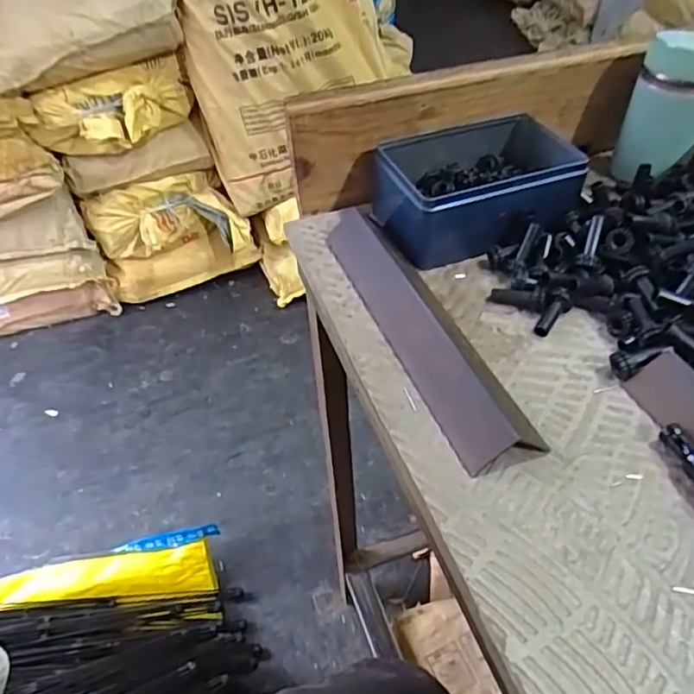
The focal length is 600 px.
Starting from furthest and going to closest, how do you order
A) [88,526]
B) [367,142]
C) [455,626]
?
1. [88,526]
2. [455,626]
3. [367,142]

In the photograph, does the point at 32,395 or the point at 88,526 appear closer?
the point at 88,526

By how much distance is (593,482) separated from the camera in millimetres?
330

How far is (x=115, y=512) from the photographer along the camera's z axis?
4.146 ft

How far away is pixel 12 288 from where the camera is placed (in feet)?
5.131

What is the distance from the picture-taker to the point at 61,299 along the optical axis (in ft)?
5.396

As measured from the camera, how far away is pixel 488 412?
33.8 cm

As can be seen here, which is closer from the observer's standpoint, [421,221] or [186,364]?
[421,221]

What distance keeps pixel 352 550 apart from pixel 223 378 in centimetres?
67.8

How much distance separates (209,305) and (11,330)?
1.795ft

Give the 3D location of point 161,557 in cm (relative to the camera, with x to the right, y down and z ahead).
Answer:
(-34.0, 38.6, 109.9)

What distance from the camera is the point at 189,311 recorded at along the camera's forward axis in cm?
173.7

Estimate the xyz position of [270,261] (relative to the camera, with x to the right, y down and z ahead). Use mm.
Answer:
(-221, -249, 1732)

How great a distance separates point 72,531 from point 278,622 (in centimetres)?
47.7

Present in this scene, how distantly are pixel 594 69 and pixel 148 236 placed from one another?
1219 millimetres

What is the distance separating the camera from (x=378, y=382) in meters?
0.384

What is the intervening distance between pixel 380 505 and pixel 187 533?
0.383m

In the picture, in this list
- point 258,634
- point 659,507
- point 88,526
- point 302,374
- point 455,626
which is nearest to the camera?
point 659,507

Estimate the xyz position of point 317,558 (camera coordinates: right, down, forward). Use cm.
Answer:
(-5.8, 41.2, 116.4)

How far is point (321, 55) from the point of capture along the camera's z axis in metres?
1.402

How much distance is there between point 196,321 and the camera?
170.1 centimetres

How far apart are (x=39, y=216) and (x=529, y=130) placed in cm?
134.2

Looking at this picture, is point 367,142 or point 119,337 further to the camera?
point 119,337
